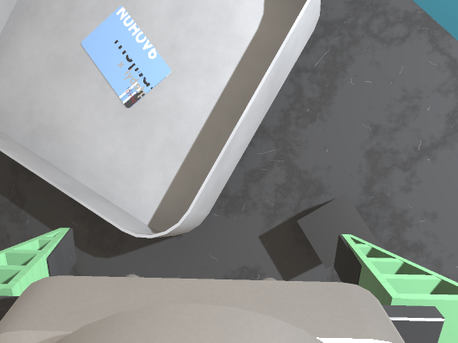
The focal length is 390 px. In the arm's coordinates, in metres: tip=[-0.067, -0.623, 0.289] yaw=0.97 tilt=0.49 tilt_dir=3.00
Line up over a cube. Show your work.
Cube: pixel (332, 225)
Spot straight below the gripper: (261, 232)
Error right in the picture ≈ 0.055 m
Error up in the picture ≈ 0.008 m
Picture right, in the arm's axes = (cos(yaw), sin(yaw)) = (cos(0.97), sin(0.97)) = (0.565, 0.825)
Picture up, in the arm's axes = (-sin(yaw), cos(yaw)) = (-0.825, 0.565)
Move = error right · picture right + error up · picture up = 0.055 · (0.565, 0.825) + 0.008 · (-0.825, 0.565) = (0.024, 0.050) m
New position = tip + move = (-0.067, -0.623) + (0.024, 0.050) = (-0.043, -0.573) m
Distance to move = √(0.024² + 0.050²) = 0.055 m
Lined up already (within 0.02 m)? 0.055 ≥ 0.02, so no
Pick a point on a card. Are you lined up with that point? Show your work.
Card: pixel (126, 57)
Spot straight below the gripper: (261, 232)
Error right in the picture ≈ -0.129 m
Error up in the picture ≈ 0.161 m
Picture right, in the arm's axes = (cos(yaw), sin(yaw)) = (cos(0.97), sin(0.97)) = (0.565, 0.825)
Picture up, in the arm's axes = (-sin(yaw), cos(yaw)) = (-0.825, 0.565)
Move = error right · picture right + error up · picture up = -0.129 · (0.565, 0.825) + 0.161 · (-0.825, 0.565) = (-0.206, -0.015) m
New position = tip + move = (-0.067, -0.623) + (-0.206, -0.015) = (-0.273, -0.638) m
Distance to move = √((-0.206)² + (-0.015)²) = 0.207 m
Lined up (within 0.02 m)? 0.207 ≥ 0.02, so no
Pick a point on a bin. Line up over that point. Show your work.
Bin: pixel (84, 124)
Spot straight below the gripper: (261, 232)
Error right in the picture ≈ -0.170 m
Error up in the picture ≈ 0.099 m
Picture right, in the arm's axes = (cos(yaw), sin(yaw)) = (cos(0.97), sin(0.97)) = (0.565, 0.825)
Picture up, in the arm's axes = (-sin(yaw), cos(yaw)) = (-0.825, 0.565)
Move = error right · picture right + error up · picture up = -0.170 · (0.565, 0.825) + 0.099 · (-0.825, 0.565) = (-0.178, -0.084) m
New position = tip + move = (-0.067, -0.623) + (-0.178, -0.084) = (-0.245, -0.707) m
Distance to move = √((-0.178)² + (-0.084)²) = 0.197 m
Lined up already (within 0.02 m)? 0.197 ≥ 0.02, so no
